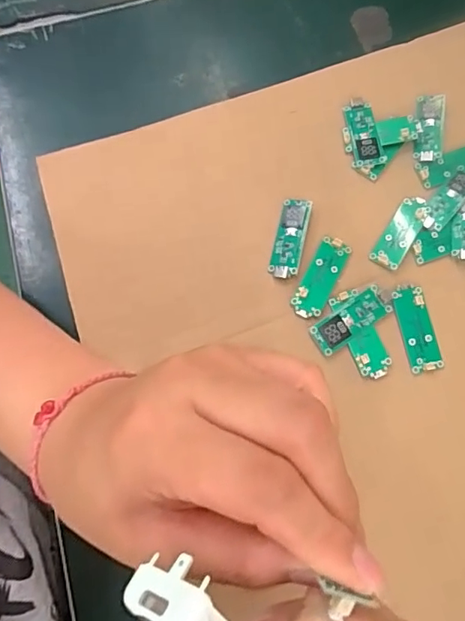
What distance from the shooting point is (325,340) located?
286mm

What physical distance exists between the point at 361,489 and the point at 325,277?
0.118 meters

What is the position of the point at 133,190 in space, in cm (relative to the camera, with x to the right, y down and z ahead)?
(-6.4, -8.5, 34.6)

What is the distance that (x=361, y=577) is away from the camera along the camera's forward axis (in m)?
0.145

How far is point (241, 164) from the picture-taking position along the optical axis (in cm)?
33.9

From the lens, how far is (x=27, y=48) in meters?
0.356

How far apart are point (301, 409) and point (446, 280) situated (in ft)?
0.613

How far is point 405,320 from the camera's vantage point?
0.934 feet

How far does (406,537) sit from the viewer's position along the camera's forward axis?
278 mm

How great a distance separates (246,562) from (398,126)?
10.19 inches

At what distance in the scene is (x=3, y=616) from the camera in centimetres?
26.3

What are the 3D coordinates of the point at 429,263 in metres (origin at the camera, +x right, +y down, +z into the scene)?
(0.122, -0.030, 0.292)

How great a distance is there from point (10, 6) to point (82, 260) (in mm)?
194

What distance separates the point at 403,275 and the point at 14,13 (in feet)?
1.086

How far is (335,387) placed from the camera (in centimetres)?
28.8

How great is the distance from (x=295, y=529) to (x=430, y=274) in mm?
198

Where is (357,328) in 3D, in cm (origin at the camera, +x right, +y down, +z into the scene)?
(7.4, 0.8, 28.6)

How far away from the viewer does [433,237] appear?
0.957 feet
